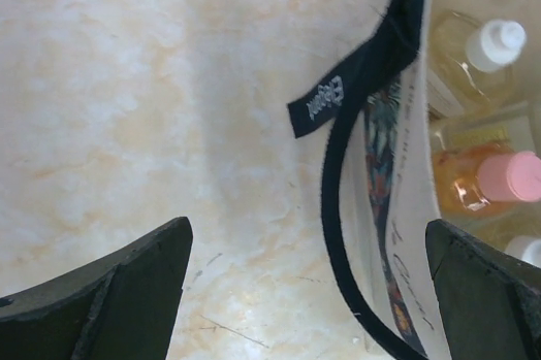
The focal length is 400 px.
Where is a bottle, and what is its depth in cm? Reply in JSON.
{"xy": [481, 182], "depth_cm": 26.9}
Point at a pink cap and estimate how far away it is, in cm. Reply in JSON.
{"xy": [509, 176], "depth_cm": 24.0}
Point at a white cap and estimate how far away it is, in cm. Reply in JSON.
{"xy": [495, 45], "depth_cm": 26.2}
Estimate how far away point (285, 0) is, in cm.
42.4
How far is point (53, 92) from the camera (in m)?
0.38
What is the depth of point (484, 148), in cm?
28.0
